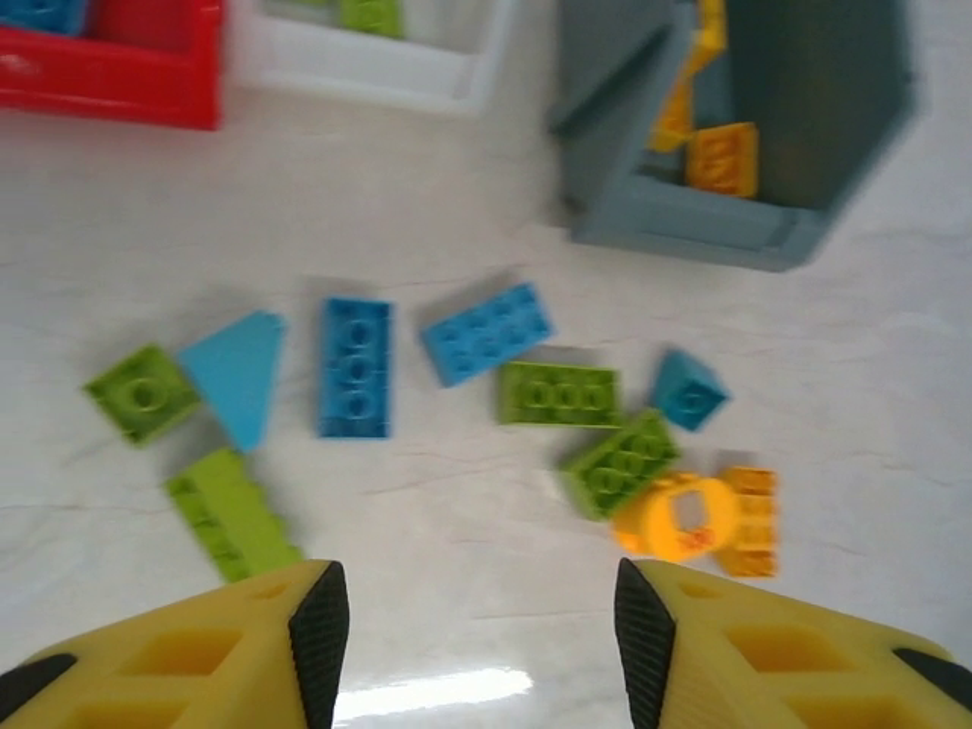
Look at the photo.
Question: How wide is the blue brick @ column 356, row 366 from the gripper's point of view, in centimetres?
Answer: 3 cm

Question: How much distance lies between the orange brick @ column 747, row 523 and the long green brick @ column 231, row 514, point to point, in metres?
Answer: 0.28 m

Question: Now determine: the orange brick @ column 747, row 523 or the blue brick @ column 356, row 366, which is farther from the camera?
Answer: the orange brick

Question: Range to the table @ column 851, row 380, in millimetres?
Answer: 418 mm

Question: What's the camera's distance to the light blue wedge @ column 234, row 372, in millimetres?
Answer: 239 mm

